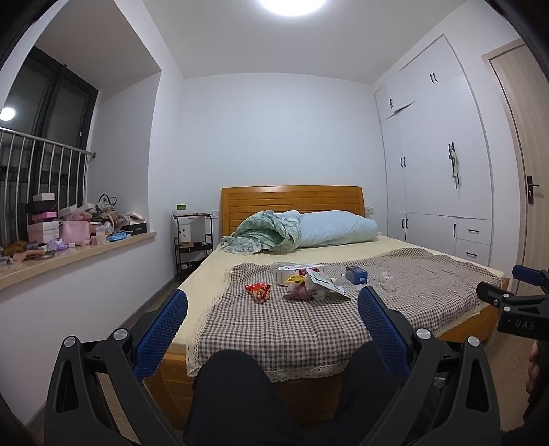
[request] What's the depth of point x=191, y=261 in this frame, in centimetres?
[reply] Roughly 218.6 cm.
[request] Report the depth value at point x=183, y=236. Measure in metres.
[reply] Point x=183, y=236 sits about 2.048 m away.
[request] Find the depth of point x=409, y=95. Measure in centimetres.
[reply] Close to 169.0 cm.
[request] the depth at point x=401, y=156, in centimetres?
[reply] I'd say 216.4 cm.
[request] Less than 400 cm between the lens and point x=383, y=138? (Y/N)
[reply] Y.
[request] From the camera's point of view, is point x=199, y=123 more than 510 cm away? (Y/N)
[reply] N.
